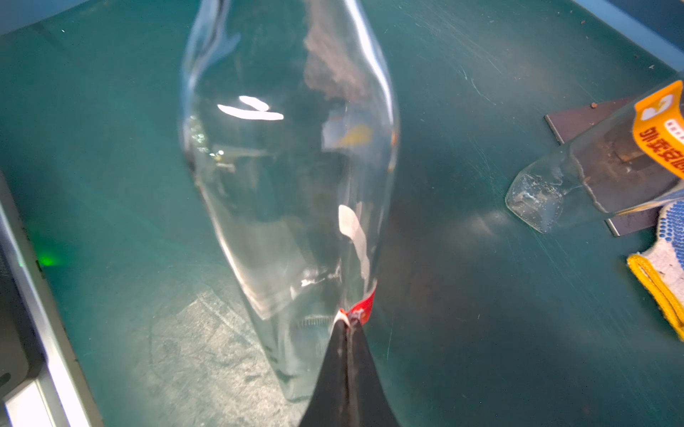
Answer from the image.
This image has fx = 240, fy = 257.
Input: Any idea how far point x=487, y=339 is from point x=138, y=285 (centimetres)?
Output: 31.1 centimetres
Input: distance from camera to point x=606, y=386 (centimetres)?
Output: 20.8 centimetres
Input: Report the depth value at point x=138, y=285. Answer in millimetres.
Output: 210 millimetres
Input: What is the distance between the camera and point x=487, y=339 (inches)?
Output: 8.4 inches
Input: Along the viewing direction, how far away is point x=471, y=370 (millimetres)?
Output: 205 millimetres
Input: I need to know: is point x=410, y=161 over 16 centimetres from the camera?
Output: yes
